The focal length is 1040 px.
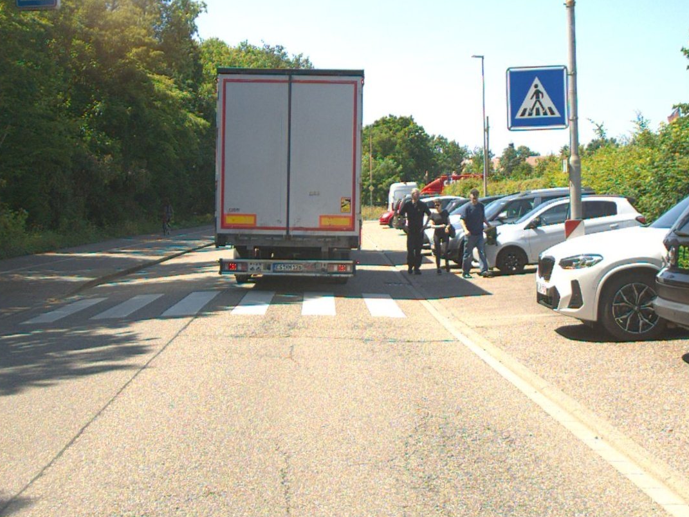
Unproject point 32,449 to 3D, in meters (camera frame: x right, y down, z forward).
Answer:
(-2.02, 1.17, 6.70)

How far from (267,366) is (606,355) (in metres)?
3.32

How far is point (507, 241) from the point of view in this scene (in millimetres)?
21766

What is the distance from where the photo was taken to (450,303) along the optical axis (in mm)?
16517

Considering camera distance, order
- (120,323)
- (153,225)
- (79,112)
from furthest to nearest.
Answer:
(153,225), (79,112), (120,323)

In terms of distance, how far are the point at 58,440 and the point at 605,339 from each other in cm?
662

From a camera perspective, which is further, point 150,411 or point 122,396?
point 122,396

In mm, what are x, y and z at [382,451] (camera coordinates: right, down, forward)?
(235, 1150, 6570)

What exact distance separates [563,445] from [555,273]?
5.34 m

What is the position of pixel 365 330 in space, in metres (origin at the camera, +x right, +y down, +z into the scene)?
(0.25, 0.84, 12.86)

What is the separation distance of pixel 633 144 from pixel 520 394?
24.9 m

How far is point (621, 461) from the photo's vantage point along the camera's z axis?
6.39 metres

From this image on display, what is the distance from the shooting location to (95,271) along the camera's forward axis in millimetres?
24272

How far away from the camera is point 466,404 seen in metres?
8.09

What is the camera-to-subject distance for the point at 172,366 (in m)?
9.86

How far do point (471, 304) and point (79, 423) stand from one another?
953 cm

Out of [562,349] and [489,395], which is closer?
[489,395]

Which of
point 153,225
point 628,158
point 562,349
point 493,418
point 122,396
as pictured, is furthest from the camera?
point 153,225

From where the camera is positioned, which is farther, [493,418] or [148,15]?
[148,15]

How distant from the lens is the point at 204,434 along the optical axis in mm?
6956

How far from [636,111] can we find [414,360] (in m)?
22.7

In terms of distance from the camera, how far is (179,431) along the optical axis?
697cm

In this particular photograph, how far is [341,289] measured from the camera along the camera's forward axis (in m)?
18.8
